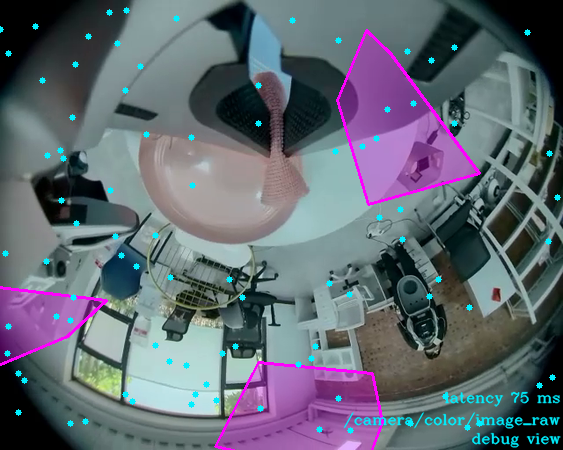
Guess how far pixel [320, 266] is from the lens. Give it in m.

1.78 m

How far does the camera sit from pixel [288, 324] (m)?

2.48 m

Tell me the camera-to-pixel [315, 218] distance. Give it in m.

0.28 m

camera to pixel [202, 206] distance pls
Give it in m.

0.23 m

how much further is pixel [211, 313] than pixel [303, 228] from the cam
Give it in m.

1.56 m

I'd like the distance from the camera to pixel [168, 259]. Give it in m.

1.63 m

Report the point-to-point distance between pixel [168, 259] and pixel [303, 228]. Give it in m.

2.26 m

